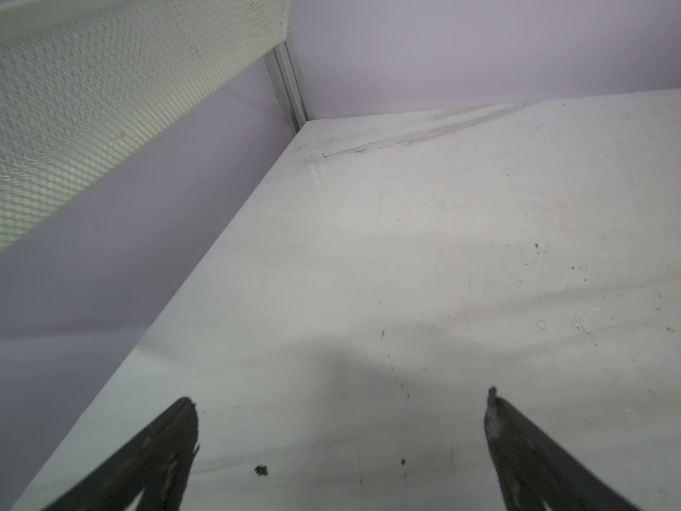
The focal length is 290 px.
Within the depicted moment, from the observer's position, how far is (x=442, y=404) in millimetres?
159

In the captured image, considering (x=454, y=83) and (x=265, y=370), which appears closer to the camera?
(x=265, y=370)

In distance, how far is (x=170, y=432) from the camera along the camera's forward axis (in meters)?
0.078

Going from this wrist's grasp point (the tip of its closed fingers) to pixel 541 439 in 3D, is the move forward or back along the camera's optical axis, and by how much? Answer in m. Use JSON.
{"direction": "back", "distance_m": 0.018}

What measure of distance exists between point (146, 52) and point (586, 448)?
27.5 centimetres

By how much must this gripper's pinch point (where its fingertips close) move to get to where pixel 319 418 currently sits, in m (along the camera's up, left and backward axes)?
(-0.041, 0.014, -0.075)

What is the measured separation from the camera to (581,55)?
0.307 metres

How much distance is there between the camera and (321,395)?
0.179 meters

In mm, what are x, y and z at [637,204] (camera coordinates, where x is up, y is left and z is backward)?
(35, -220, -208)

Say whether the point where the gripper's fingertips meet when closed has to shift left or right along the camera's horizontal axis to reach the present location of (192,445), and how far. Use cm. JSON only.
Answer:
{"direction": "left", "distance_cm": 4.8}

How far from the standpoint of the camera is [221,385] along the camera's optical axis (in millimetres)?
201

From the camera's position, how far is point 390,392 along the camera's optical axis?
0.557 feet

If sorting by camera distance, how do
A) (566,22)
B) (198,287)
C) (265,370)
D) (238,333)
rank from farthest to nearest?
(566,22) > (198,287) > (238,333) > (265,370)

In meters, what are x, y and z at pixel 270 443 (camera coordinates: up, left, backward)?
(-0.103, 0.041, -0.169)

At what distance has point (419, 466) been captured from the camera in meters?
0.145

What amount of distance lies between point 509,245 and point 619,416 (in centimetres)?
11.0

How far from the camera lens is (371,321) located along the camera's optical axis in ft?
0.662

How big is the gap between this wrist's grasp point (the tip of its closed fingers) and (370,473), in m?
0.077

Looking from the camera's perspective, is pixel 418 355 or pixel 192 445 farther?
pixel 418 355

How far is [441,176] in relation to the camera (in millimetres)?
286

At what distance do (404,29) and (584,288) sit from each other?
0.337 meters

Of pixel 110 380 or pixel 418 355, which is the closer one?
pixel 418 355

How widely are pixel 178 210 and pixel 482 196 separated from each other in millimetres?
304

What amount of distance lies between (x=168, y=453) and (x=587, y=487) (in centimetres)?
10.3

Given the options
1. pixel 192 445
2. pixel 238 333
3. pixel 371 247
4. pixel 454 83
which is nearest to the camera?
pixel 192 445

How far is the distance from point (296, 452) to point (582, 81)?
1.458ft

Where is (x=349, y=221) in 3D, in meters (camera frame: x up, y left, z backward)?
(0.031, -0.008, -0.278)
